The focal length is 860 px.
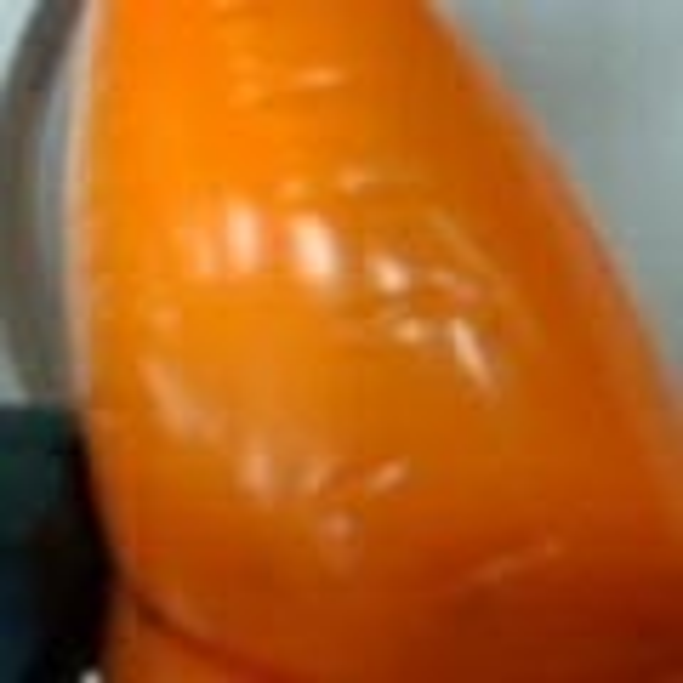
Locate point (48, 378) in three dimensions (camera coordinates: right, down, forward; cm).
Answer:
(-4.6, 0.1, 12.4)

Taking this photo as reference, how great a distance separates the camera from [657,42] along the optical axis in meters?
0.11

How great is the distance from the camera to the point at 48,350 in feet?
0.41

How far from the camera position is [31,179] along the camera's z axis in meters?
0.12

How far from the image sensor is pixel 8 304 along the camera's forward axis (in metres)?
0.12

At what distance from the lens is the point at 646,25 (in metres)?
0.11

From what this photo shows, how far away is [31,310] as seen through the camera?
0.12 m

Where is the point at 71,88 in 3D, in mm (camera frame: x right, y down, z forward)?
(-40, -38, 118)

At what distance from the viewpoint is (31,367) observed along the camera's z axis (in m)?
0.12

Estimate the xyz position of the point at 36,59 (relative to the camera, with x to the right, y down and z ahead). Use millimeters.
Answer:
(-43, -40, 114)

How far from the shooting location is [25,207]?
12.0cm

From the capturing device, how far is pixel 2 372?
0.12 m
